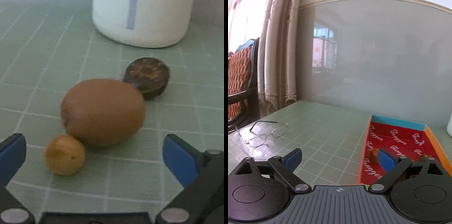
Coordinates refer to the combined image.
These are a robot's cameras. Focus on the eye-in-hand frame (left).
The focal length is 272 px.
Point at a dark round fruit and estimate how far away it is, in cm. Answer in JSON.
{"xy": [147, 78], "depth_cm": 23.1}
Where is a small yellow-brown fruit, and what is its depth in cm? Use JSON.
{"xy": [64, 154], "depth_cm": 15.7}
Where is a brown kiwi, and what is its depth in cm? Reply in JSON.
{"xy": [103, 112], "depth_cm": 17.4}
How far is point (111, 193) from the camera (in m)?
0.161
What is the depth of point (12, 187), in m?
0.158
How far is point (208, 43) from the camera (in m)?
0.343
